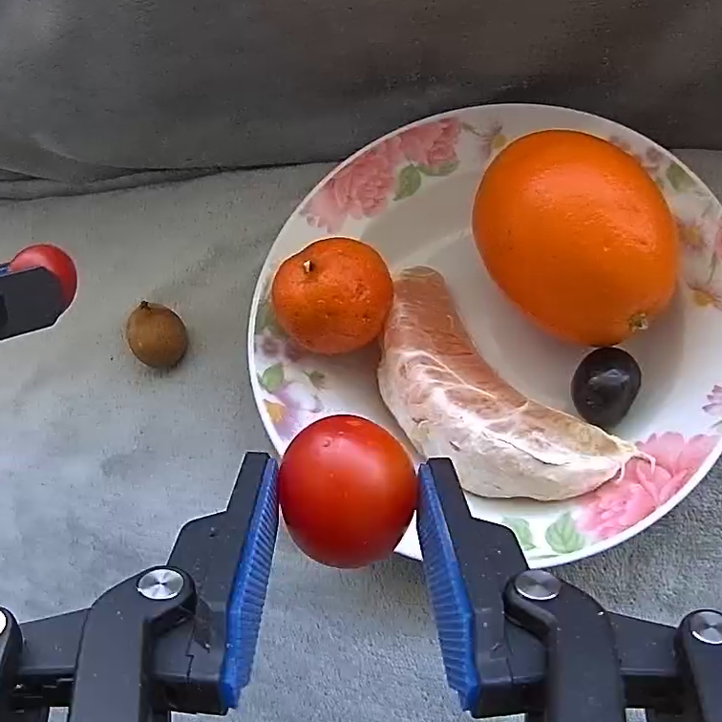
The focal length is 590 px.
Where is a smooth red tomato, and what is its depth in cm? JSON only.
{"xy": [348, 491], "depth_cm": 10.7}
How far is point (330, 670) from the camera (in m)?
0.174
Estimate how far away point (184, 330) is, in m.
0.254
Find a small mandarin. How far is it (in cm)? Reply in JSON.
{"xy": [333, 295], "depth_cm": 18.5}
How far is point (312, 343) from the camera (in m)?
0.194
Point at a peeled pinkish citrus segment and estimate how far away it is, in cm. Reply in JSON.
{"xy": [481, 414], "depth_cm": 16.7}
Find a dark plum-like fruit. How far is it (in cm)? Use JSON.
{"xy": [605, 386], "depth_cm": 16.9}
